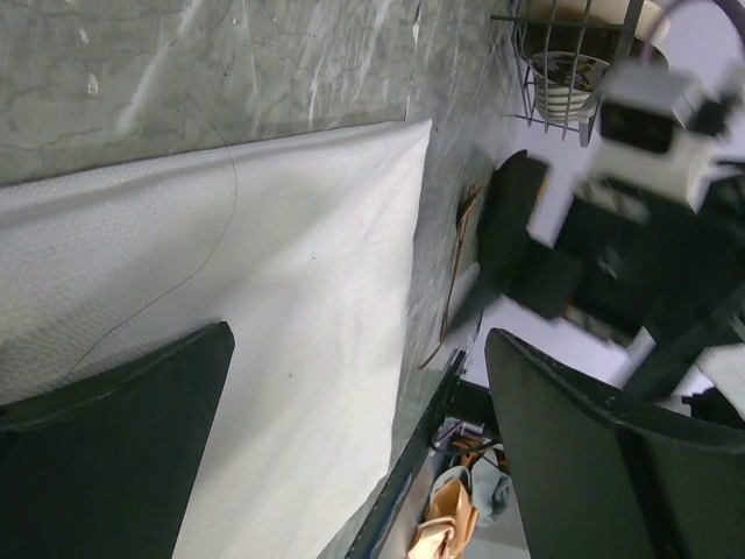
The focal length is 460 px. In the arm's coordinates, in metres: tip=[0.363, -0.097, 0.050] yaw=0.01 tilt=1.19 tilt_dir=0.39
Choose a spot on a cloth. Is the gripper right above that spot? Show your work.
Cloth: at (281, 239)
Going straight down, the gripper lands at: (252, 308)
Error right in the picture ≈ 0.019 m
Error up in the picture ≈ 0.019 m
Picture right, in the arm's axes = (cos(yaw), sin(yaw)) = (cos(0.01), sin(0.01)) = (1.000, 0.010)
Picture up, in the arm's axes = (-sin(yaw), cos(yaw)) = (-0.010, 1.000)
Move = error right · picture right + error up · picture up = 0.019 · (1.000, 0.010) + 0.019 · (-0.010, 1.000) = (0.019, 0.019) m
Goal = tip + move = (0.363, -0.097) + (0.019, 0.019) = (0.382, -0.078) m
Length of the move = √(0.019² + 0.019²) = 0.027 m
Lined up (within 0.02 m)? 0.027 ≥ 0.02, so no
